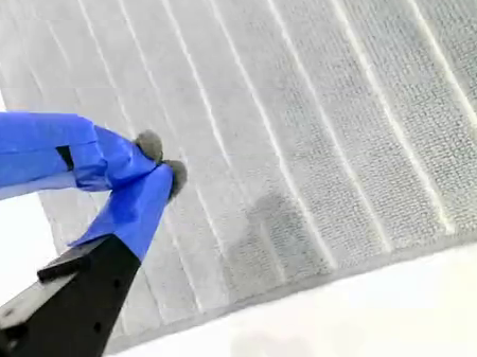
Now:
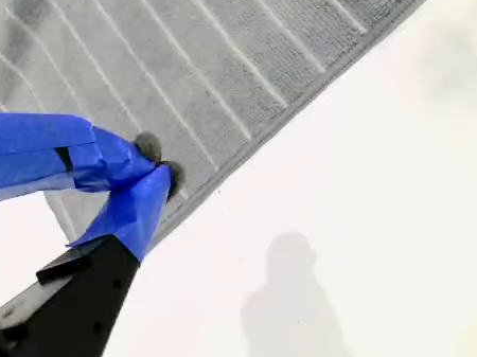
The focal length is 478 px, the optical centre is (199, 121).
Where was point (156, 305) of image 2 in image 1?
[188, 348]
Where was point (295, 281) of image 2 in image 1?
[347, 347]
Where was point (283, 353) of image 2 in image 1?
out of view
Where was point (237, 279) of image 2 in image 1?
[281, 335]
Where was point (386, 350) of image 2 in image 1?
out of view
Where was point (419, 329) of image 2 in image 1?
out of view
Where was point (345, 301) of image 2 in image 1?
out of view
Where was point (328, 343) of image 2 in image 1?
out of view
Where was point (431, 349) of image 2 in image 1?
out of view
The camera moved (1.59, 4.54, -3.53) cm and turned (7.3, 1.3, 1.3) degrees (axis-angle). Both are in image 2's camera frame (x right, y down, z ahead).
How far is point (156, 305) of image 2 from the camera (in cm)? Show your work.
Match in image 1: (188, 348)
Lens distortion: small
Without the rotation = (188, 348) rotated by (-7.3, -1.3, -1.3) degrees = (182, 428)
Parallax in y = 428 - 305 = 123 px
Pixels from centre = 428 - 121 = 307 px
Depth = (focal length * move down - pixels from centre * move ahead) / parallax = (478 * 4.54 - 307 * (-3.53)) / 123 = (2170.12 - (-1083.71)) / 123 = 3253.83 / 123 = 26.5 cm
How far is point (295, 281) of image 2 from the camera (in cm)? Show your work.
Match in image 1: (347, 347)
Lens distortion: small
Without the rotation = (347, 347) rotated by (-7.3, -1.3, -1.3) degrees = (352, 421)
Parallax in y = 421 - 281 = 140 px
Pixels from centre = 421 - 121 = 300 px
Depth = (focal length * move down - pixels from centre * move ahead) / parallax = (478 * 4.54 - 300 * (-3.53)) / 140 = (2170.12 - (-1059)) / 140 = 3229.12 / 140 = 23.1 cm
